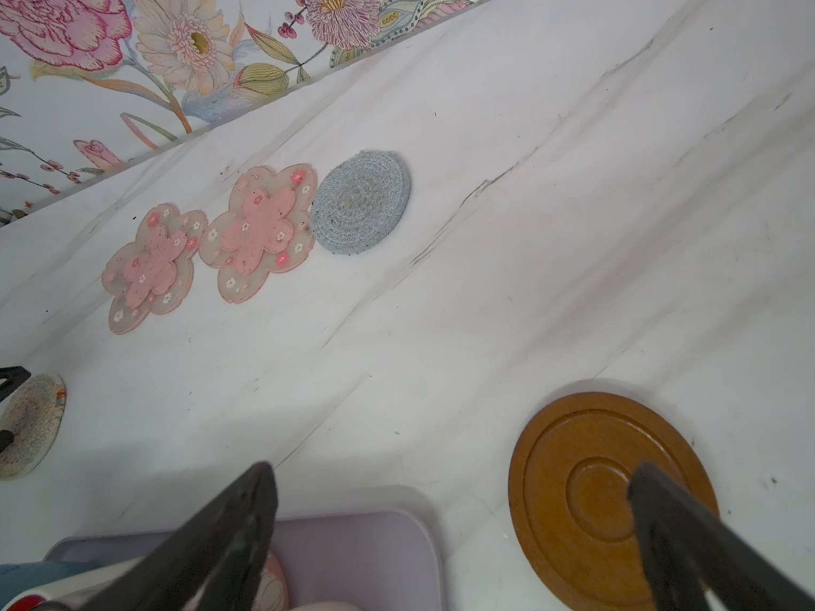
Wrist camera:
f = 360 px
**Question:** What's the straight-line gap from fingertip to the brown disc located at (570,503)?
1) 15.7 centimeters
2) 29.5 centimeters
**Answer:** 1)

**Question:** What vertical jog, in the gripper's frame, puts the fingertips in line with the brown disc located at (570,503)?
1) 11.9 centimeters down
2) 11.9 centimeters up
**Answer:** 1)

